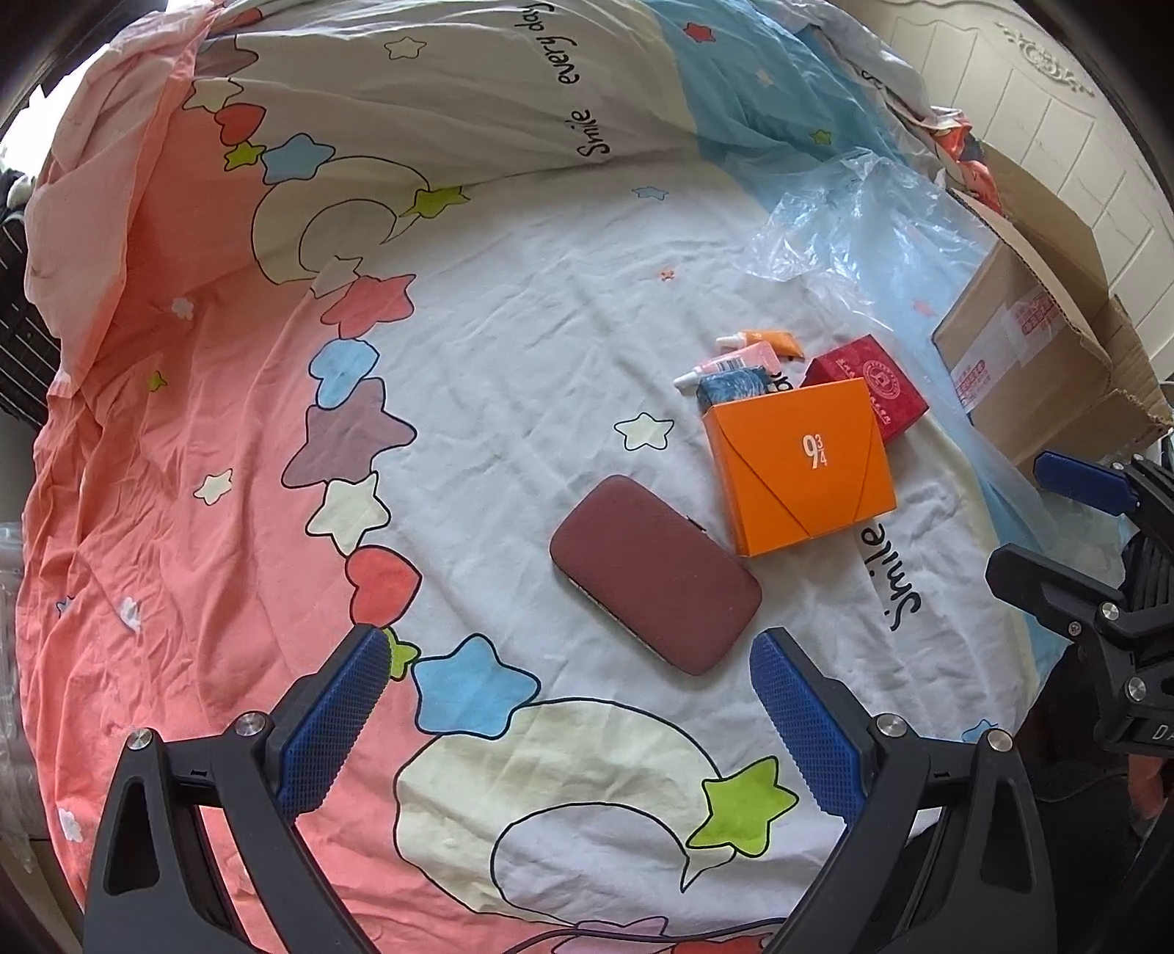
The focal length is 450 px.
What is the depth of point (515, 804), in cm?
18.8
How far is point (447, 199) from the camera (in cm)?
35.7
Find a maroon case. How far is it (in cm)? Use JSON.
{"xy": [654, 573], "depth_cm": 21.7}
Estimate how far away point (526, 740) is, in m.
0.20
